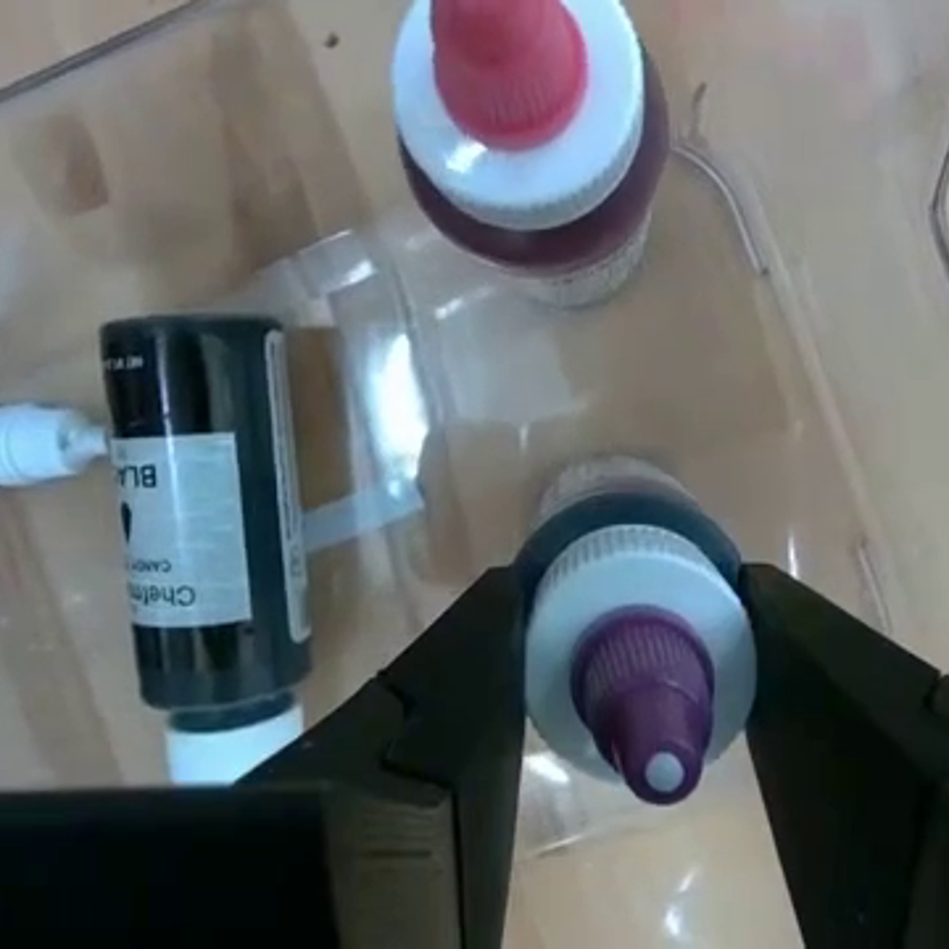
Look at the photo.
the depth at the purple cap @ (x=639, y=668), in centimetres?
8.6 centimetres.
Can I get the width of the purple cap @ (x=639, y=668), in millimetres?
13 millimetres.
